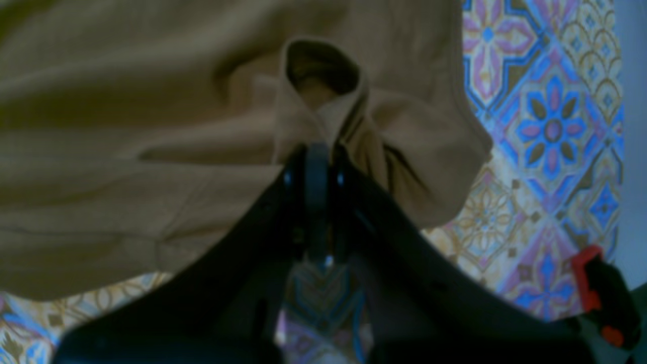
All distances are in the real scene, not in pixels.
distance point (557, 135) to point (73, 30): 31.5 cm
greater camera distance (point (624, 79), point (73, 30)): point (624, 79)
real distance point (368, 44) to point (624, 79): 24.4 cm
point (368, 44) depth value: 15.6 cm
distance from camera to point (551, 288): 22.8 cm
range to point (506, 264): 21.2 cm
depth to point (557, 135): 21.6 cm
